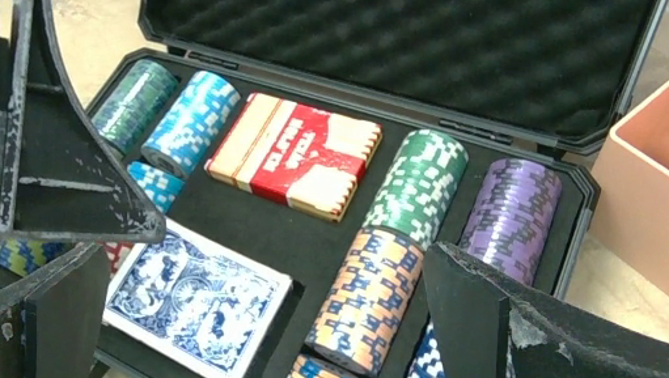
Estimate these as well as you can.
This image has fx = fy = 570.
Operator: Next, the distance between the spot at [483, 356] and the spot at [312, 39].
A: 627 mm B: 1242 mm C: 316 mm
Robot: C
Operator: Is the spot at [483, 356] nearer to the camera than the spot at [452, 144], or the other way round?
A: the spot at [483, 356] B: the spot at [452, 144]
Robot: A
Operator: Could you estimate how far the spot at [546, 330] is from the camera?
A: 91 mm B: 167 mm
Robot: A
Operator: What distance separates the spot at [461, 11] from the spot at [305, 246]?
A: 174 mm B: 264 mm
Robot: A
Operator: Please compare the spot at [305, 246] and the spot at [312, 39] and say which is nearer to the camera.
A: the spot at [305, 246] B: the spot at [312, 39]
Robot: A
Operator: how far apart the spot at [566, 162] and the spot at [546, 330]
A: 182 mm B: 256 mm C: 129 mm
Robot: B
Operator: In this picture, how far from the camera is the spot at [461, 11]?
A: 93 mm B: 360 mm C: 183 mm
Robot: B
